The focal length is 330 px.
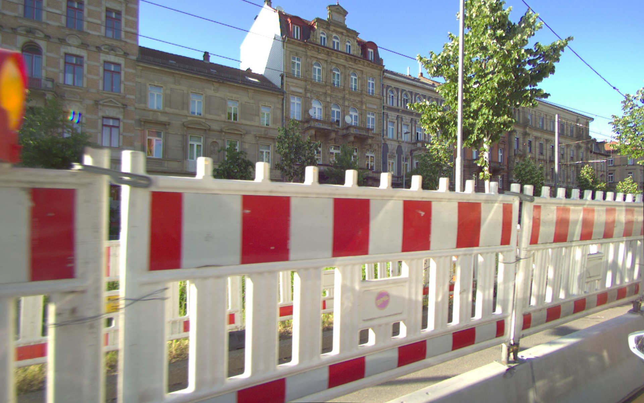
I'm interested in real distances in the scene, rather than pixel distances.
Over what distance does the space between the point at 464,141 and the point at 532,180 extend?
21.5 meters

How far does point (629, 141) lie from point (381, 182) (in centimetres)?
2538

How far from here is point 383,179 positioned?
3692 centimetres

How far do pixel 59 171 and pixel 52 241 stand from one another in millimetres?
11805

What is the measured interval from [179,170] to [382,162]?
833 inches

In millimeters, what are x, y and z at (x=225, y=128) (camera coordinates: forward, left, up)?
(28035, 8400, 6171)

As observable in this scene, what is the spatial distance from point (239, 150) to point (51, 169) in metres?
10.6

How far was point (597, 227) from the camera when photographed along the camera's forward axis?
8.86 ft

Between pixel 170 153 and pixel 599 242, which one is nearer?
pixel 599 242

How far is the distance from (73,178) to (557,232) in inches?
1112

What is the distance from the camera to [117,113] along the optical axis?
24.4m

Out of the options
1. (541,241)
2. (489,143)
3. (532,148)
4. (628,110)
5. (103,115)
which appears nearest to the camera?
(541,241)

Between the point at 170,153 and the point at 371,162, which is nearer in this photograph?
the point at 170,153

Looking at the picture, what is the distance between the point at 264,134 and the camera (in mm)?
30032

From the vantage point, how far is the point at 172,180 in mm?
26468

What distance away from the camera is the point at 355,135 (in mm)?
34567

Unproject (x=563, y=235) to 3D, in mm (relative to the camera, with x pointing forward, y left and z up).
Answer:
(2456, -1777, -227)

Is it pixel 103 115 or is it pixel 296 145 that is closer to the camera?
pixel 296 145

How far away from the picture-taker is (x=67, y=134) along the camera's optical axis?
63.2ft

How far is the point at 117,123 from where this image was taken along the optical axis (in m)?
24.5

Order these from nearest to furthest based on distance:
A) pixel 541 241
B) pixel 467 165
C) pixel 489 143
pixel 541 241 < pixel 489 143 < pixel 467 165

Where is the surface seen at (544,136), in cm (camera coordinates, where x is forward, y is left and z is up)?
(5459, -3641, 1062)

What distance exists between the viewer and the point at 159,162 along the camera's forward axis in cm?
2577
